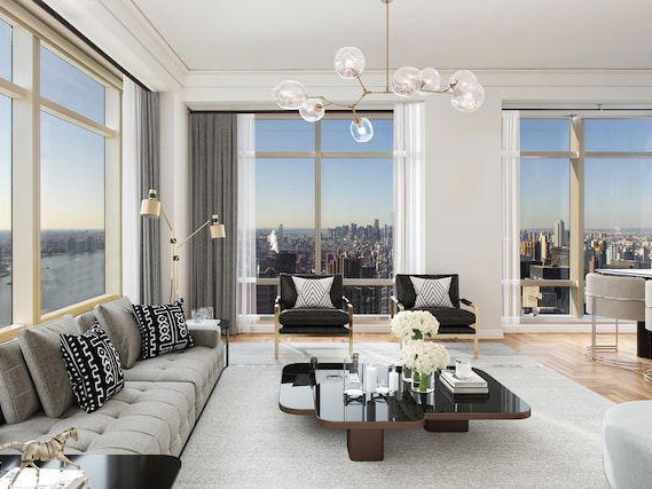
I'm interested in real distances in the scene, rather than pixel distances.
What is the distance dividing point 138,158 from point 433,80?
3.17 meters

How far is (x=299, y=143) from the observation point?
21.1 ft

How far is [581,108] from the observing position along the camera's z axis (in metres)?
6.29

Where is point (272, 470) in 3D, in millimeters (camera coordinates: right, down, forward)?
(-295, 1234, 2603)

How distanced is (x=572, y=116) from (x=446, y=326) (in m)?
3.66

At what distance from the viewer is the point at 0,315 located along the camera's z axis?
344 centimetres

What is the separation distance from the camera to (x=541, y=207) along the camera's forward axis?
6593 mm

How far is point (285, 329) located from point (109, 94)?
10.1ft

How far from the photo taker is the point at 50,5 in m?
3.38

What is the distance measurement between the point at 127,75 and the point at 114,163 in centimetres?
91

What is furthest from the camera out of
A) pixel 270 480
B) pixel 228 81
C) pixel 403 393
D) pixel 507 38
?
pixel 228 81

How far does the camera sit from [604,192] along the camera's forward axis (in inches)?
261

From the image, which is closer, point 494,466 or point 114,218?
point 494,466

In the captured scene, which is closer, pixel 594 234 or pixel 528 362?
pixel 528 362

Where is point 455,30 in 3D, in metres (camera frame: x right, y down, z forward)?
(1.22, -2.02, 4.53)

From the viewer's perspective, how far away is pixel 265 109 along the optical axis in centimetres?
609

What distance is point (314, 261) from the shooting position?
6.54 metres

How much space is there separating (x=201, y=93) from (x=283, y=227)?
78.2 inches

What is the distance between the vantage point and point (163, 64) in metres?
4.93

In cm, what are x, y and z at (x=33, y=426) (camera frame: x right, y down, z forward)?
(-139, 87, 224)

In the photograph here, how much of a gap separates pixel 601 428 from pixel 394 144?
4.01 meters

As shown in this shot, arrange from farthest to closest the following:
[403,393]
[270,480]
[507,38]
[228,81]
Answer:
[228,81]
[507,38]
[403,393]
[270,480]

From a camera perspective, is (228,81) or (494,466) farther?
(228,81)
